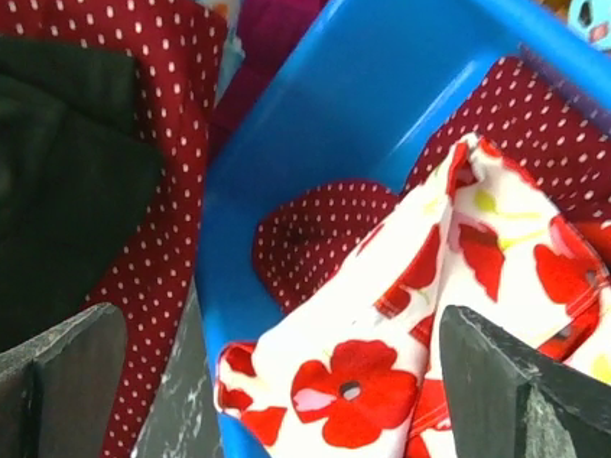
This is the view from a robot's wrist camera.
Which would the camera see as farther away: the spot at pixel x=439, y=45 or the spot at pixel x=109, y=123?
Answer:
the spot at pixel x=439, y=45
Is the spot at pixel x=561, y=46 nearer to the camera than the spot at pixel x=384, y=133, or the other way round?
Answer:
the spot at pixel x=561, y=46
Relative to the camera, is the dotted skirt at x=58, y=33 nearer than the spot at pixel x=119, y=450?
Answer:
yes
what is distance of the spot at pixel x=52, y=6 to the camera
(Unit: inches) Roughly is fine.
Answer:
roughly 14 inches
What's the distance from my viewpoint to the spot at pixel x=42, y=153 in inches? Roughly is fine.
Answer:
roughly 13 inches
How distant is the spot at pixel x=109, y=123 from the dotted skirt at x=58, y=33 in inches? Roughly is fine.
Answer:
roughly 2 inches
